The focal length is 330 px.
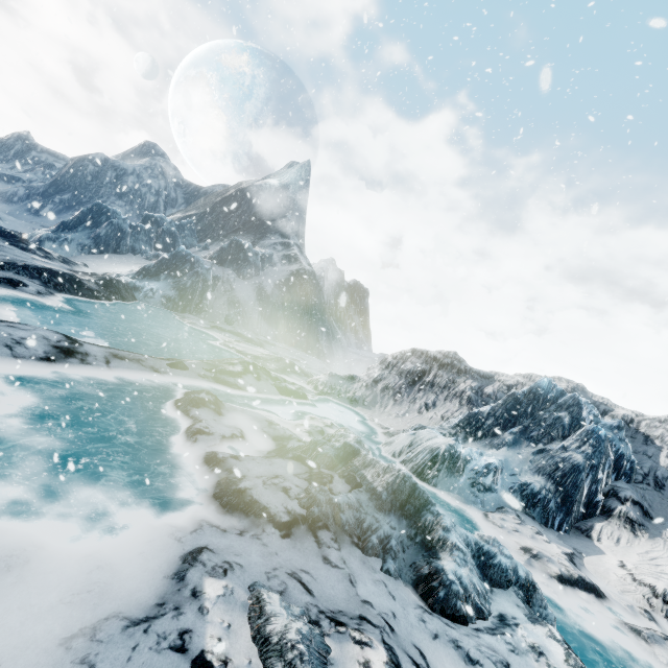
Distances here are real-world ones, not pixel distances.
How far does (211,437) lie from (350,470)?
313 cm

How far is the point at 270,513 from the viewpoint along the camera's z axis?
5.20 metres

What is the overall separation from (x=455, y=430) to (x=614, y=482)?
563 cm

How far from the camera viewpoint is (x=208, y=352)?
61.8ft

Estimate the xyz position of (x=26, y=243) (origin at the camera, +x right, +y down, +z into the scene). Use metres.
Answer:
(-23.67, -6.95, 25.72)

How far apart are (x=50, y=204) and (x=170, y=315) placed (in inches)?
2539

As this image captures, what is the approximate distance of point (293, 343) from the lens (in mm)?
38969

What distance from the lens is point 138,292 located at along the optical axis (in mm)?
27609

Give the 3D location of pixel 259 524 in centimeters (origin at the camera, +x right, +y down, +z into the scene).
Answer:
(-111, 284, 499)

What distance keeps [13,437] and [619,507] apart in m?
16.1

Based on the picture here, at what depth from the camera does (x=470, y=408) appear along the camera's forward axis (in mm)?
18031

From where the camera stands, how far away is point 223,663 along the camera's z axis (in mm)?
2820

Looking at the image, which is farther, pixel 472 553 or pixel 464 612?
pixel 472 553

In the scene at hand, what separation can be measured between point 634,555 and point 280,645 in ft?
38.7

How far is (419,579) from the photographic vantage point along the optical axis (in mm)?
5160

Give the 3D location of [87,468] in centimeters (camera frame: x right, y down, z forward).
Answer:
(-394, 214, 534)

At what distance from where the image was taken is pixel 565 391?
1617cm

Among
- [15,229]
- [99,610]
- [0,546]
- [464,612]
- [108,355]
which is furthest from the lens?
[15,229]

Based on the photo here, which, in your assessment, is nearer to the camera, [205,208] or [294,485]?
[294,485]

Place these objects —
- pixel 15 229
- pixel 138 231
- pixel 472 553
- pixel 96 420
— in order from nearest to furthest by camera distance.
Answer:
pixel 472 553, pixel 96 420, pixel 138 231, pixel 15 229

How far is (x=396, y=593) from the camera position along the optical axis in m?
4.78

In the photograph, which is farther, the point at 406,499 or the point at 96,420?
the point at 96,420

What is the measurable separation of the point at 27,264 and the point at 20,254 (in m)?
8.57
